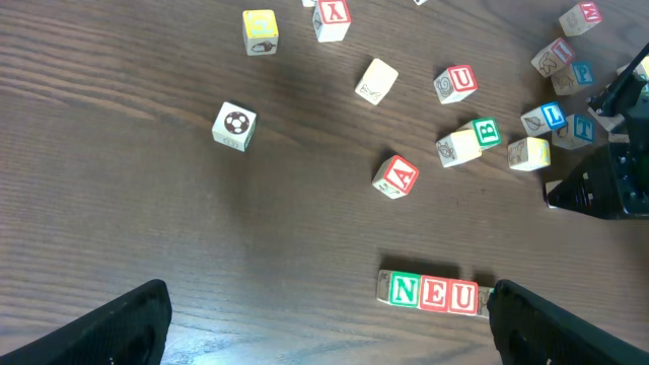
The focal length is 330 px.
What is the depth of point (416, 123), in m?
0.37
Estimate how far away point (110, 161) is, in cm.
28.7
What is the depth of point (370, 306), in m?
0.32
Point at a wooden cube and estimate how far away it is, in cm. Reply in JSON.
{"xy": [372, 87], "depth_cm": 33.8}
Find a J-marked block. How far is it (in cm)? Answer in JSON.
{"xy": [456, 82], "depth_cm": 35.5}
